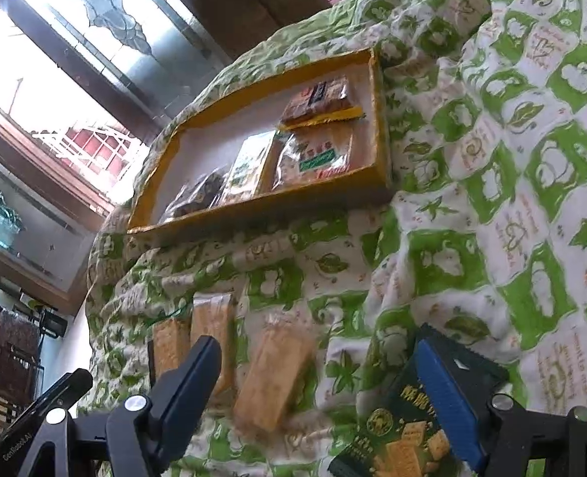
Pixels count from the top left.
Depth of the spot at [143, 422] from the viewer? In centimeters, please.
6.5
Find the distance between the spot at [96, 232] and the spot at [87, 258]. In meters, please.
0.215
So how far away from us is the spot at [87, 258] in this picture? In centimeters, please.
182.9
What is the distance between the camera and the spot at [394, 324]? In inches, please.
5.7
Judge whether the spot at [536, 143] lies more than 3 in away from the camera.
Yep.
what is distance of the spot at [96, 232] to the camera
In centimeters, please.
180.4
